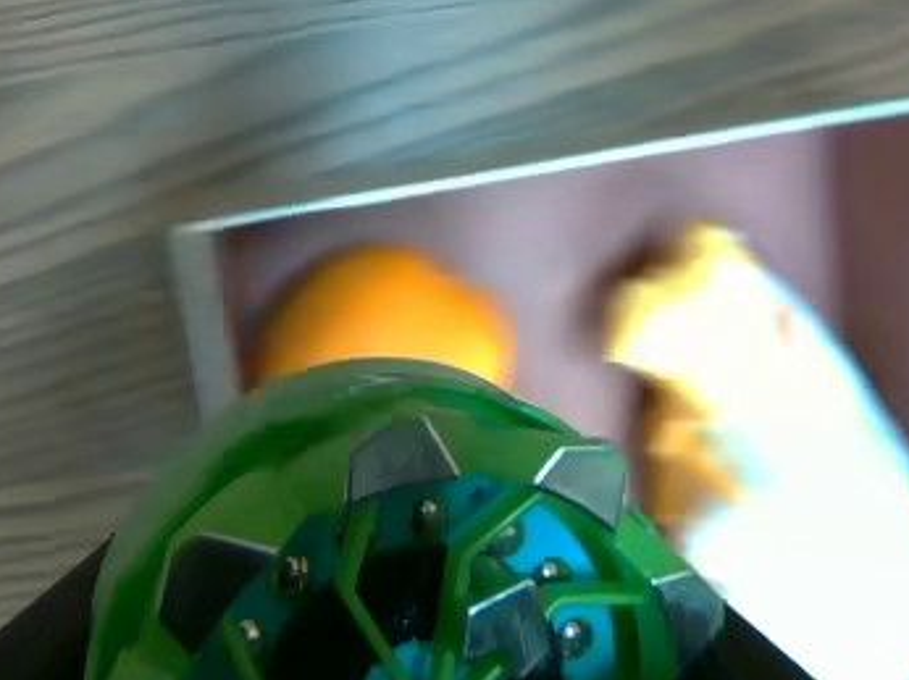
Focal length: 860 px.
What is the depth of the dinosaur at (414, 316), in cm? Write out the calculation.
Real size: about 6.2 cm
Endpoints: (271, 316), (508, 316)
Size in pixels = 508 - 271 = 237 px
Distance = focal length * real size / size in pixels = 860 * 6.2 / 237 = 22.5 cm
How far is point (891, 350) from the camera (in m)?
0.250
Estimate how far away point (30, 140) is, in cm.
24.5
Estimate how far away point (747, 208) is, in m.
0.269
